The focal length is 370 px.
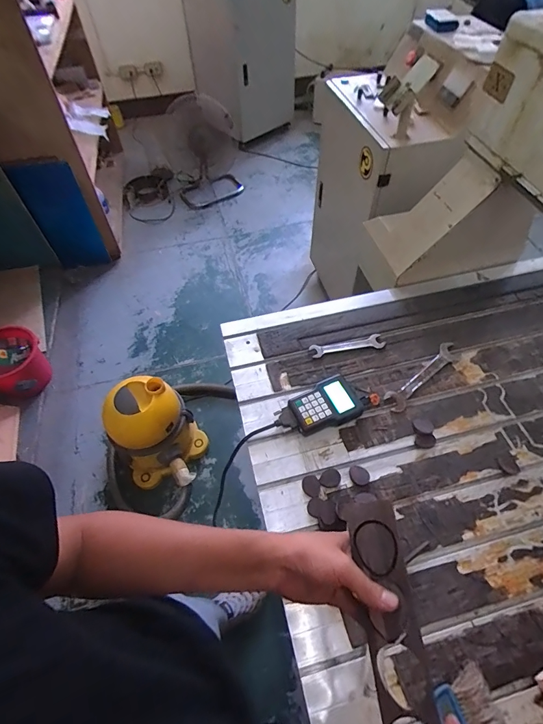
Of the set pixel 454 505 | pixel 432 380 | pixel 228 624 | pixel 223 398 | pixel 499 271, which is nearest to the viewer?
pixel 454 505

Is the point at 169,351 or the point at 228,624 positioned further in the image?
the point at 169,351

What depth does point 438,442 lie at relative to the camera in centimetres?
80.4

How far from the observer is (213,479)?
1.523 meters

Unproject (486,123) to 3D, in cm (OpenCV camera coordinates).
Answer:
(50.9, -56.5, 88.1)

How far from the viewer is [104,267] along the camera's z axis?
87.22 inches

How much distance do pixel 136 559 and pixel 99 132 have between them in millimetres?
2544

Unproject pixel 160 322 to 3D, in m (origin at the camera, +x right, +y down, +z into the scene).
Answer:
(-0.600, -0.216, 2.013)

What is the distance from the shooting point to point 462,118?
3.762 ft

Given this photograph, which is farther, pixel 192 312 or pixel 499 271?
pixel 192 312

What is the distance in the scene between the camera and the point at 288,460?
79.6cm

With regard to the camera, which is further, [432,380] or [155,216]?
[155,216]

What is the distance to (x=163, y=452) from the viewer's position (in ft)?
4.602

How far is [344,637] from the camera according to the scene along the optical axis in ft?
2.042

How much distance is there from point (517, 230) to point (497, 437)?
0.604 m

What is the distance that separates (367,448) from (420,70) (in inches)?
42.11

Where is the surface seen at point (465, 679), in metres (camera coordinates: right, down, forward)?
(0.299, 0.490, 0.573)

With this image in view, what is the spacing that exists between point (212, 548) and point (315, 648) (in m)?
0.388

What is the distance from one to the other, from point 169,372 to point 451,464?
1374 mm

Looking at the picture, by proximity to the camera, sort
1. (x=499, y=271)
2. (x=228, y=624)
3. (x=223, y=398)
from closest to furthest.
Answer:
(x=499, y=271) < (x=228, y=624) < (x=223, y=398)

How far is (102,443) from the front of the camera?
1.614 m

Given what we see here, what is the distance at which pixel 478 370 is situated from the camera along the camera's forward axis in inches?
35.73

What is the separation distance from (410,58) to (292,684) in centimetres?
213.1
